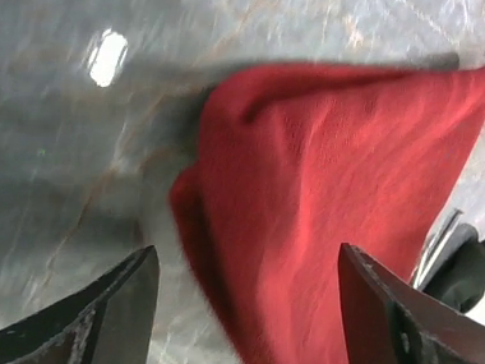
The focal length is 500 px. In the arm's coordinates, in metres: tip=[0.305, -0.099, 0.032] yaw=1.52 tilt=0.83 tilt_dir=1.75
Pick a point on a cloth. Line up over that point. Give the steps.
Cloth: pixel (335, 182)
Spot straight below the gripper: (246, 258)
Gap right in the image: about 0.069 m
Gap up in the image: about -0.020 m, ignoring height (the point only appears above the landing spot because of the viewpoint)
Image right, in the arm's axes = (cos(yaw), sin(yaw)) = (cos(1.52), sin(1.52)) = (0.051, 0.999)
Image up, in the arm's axes = (-sin(yaw), cos(yaw)) = (-0.999, 0.051)
Move = gap right * image right + gap up * image up = 0.069 * (0.051, 0.999) + (-0.020) * (-0.999, 0.051) = (0.023, 0.068) m
Target = tip + move = (0.305, -0.099) + (0.023, 0.068) = (0.328, -0.031) m
Distance to move = sqrt(0.023^2 + 0.068^2) = 0.072 m
Lined up already (within 0.02 m)? 0.072 >= 0.02, so no
